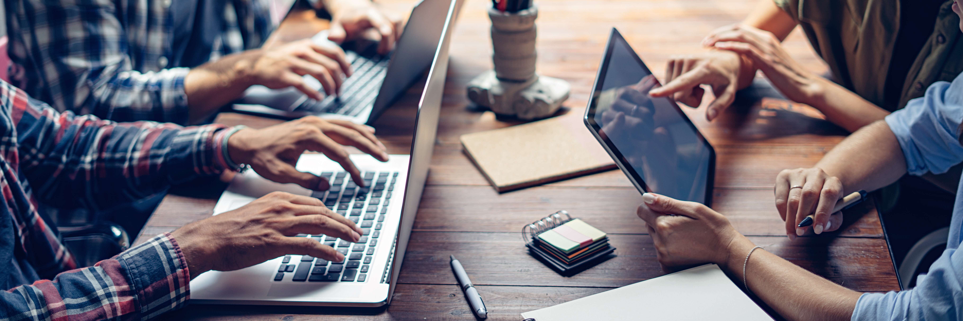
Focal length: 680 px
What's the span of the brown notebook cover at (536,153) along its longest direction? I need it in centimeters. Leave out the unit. 19.8
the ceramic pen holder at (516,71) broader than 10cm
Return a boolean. True
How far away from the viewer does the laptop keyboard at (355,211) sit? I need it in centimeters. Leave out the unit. 84.7
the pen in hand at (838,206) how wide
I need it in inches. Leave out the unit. 0.4
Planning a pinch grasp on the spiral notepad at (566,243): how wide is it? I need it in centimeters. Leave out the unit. 6.6
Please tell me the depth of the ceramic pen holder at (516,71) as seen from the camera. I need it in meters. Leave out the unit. 1.052
